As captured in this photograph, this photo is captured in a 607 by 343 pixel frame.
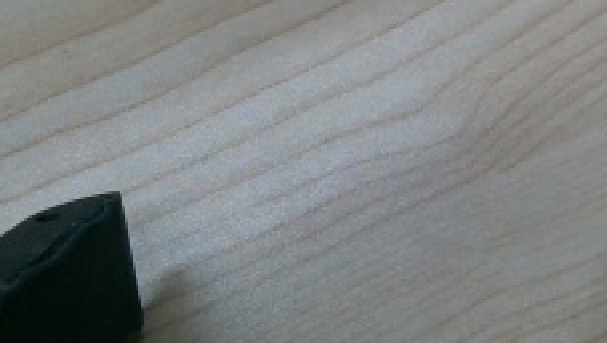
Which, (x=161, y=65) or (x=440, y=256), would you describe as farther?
(x=161, y=65)

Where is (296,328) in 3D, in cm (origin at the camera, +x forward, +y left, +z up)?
(9.5, 0.1, -2.6)

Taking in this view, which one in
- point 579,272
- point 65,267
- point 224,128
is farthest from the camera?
point 224,128

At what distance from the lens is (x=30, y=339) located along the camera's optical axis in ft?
0.216

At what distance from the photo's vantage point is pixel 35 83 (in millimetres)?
123

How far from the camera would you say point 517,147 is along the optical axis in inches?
4.19

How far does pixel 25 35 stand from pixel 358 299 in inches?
3.45

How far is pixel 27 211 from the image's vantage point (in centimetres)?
11.0

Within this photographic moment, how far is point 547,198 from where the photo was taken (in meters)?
0.101

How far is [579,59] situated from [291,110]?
0.059 meters

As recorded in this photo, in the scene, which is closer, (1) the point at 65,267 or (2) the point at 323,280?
(1) the point at 65,267

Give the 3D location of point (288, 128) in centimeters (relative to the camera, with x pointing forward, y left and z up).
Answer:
(11.3, 0.2, 0.8)

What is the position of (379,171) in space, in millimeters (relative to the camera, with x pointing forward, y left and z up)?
(107, -14, 0)

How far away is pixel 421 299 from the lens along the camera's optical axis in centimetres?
9.5

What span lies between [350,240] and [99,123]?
2.11 inches

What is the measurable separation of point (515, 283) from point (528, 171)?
2.2 centimetres

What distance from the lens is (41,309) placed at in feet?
0.223

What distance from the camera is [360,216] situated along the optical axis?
0.338 ft

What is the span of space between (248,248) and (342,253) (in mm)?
16

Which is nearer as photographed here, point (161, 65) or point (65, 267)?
point (65, 267)

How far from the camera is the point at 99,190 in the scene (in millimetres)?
111

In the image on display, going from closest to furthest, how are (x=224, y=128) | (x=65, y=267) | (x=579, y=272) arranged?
(x=65, y=267) → (x=579, y=272) → (x=224, y=128)

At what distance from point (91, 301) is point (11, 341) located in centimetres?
1.4
